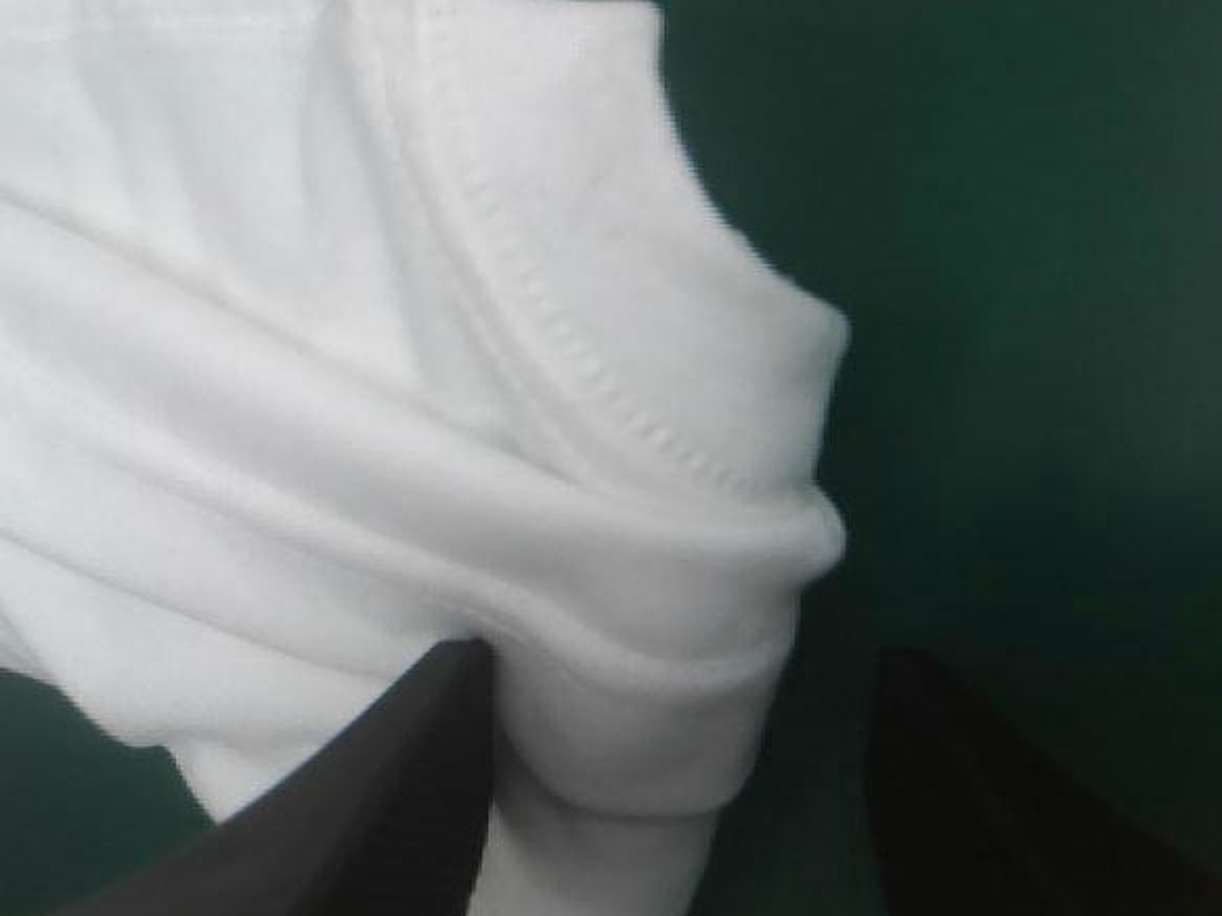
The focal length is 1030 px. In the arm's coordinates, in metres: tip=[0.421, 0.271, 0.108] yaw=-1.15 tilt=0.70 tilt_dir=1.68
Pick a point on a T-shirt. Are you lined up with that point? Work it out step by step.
T-shirt: at (629, 516)
Going straight down, the gripper lands at: (679, 718)
Error right in the picture ≈ 0.001 m
Error up in the picture ≈ 0.027 m
Picture right, in the arm's axes = (cos(yaw), sin(yaw)) = (cos(-1.15), sin(-1.15)) = (0.408, -0.913)
Picture up, in the arm's axes = (-sin(yaw), cos(yaw)) = (0.913, 0.408)
Move = error right · picture right + error up · picture up = 0.001 · (0.408, -0.913) + 0.027 · (0.913, 0.408) = (0.025, 0.010) m
Goal = tip + move = (0.421, 0.271) + (0.025, 0.010) = (0.446, 0.281) m
Distance to move = √(0.025² + 0.010²) = 0.027 m
Lined up (within 0.02 m)? 0.027 ≥ 0.02, so no
